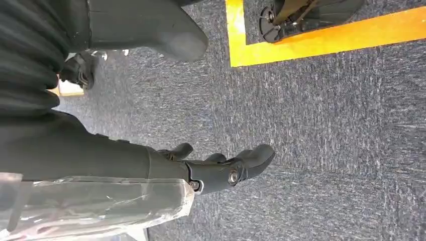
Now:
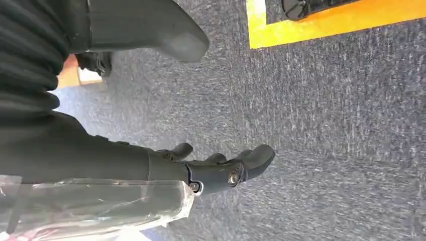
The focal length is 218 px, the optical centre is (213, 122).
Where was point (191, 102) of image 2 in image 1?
[173, 117]
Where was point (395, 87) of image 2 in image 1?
[359, 106]
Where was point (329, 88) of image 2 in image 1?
[303, 105]
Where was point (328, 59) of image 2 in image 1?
[301, 78]
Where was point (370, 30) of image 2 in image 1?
[337, 54]
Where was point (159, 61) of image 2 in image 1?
[143, 75]
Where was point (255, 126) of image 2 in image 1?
[235, 141]
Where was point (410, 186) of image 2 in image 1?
[376, 197]
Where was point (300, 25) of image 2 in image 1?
[276, 47]
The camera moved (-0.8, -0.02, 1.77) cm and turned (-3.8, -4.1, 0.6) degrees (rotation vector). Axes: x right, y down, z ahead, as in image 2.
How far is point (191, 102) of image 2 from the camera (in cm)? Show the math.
Match in image 1: (173, 117)
Lens distortion: small
With the camera's turn undone = (173, 117) rotated by (3.8, 4.1, -0.6) degrees = (189, 103)
Parallax in x = 189 - 191 = -2 px, too small to triangulate
Depth by eye ≈ 90.0 cm
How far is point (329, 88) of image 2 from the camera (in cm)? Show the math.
Match in image 1: (303, 105)
Lens distortion: small
With the camera's turn undone = (303, 105) rotated by (3.8, 4.1, -0.6) degrees = (322, 88)
Parallax in x = 322 - 329 = -7 px, too small to triangulate
Depth by eye ≈ 53.9 cm
